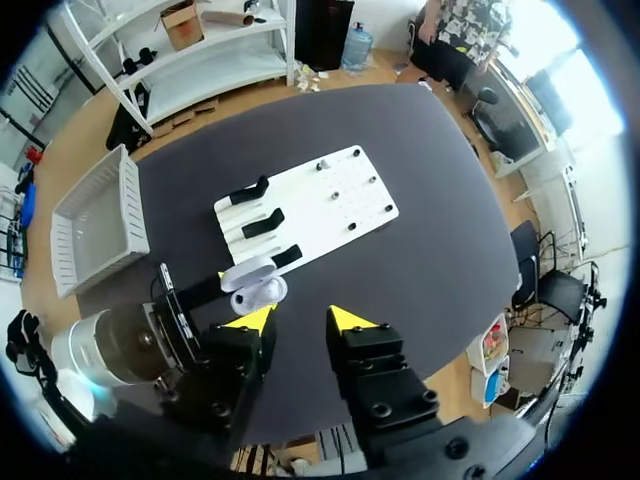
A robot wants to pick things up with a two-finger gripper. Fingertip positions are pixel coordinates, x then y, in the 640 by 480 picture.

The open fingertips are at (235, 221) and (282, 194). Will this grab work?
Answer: No

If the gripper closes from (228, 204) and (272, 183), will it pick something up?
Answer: Yes

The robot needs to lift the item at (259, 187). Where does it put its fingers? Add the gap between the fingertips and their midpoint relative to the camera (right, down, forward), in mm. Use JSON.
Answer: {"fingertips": [[228, 208], [273, 181]], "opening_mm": 88, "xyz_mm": [-95, -65, 340]}

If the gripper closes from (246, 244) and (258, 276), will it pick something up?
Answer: No

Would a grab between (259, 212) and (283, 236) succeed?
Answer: Yes

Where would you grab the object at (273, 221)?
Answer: [[259, 215], [270, 239]]

